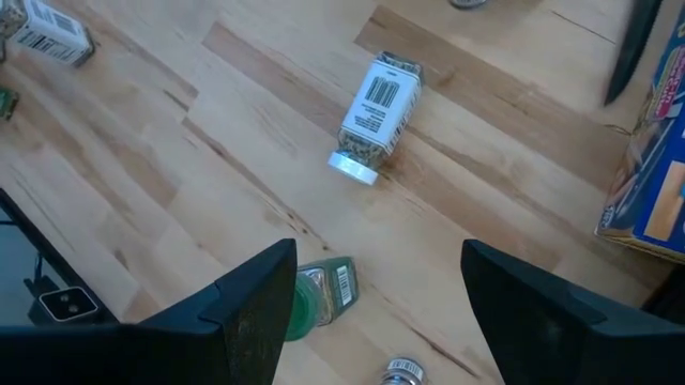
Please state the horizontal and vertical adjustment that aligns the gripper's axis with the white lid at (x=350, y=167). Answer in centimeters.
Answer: It's 1.0cm to the left and 2.5cm down.
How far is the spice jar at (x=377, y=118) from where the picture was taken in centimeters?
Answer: 28.3cm or so.
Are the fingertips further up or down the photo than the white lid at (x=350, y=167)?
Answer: In the photo, the fingertips appear further down.
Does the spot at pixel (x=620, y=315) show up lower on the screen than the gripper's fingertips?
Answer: Yes.
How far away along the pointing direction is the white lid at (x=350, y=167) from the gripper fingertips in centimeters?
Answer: 18.1cm forward.
